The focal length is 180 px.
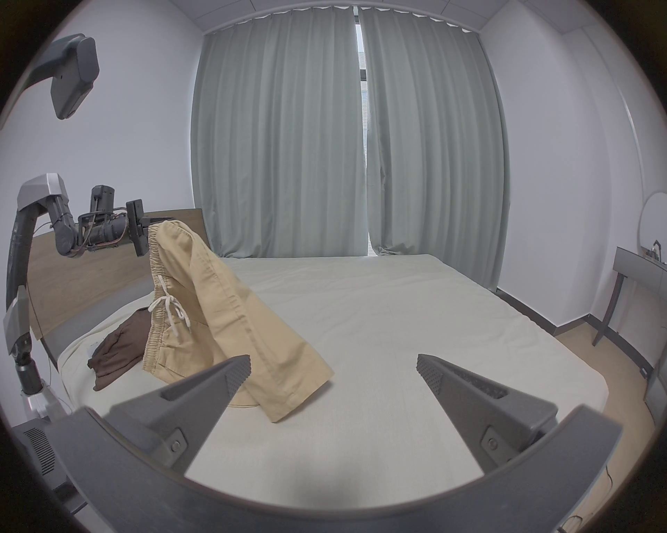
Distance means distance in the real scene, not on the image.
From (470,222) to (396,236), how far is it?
2.261ft

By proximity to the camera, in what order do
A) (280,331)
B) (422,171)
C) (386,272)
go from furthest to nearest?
(422,171) → (386,272) → (280,331)

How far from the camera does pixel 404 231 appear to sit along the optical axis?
1.381 m

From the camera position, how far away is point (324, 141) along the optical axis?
120.3cm

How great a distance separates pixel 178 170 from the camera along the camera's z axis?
1.096m

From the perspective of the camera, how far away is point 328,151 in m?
1.221

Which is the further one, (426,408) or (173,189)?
(173,189)

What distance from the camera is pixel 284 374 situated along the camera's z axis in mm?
288

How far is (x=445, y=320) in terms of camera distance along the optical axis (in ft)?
1.853

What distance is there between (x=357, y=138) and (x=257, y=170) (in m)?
0.816

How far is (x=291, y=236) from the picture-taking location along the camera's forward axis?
4.812 ft

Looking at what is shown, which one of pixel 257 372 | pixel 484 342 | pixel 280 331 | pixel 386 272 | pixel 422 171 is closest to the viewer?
pixel 257 372

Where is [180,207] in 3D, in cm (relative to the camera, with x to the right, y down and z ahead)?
(-128.1, -49.9, 118.2)

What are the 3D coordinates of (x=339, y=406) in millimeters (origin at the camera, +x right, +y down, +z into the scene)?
(13, 282, 310)

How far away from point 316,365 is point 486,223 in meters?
1.776

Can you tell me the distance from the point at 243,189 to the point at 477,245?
2080 mm

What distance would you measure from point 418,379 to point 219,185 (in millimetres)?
1782

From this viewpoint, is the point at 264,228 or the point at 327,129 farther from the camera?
the point at 264,228

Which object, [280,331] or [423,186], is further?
[423,186]

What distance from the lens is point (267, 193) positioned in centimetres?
135.7

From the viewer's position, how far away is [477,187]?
1.182 metres

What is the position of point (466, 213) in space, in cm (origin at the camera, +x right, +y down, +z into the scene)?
(112.6, -45.0, 128.2)

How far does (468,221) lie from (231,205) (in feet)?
6.672
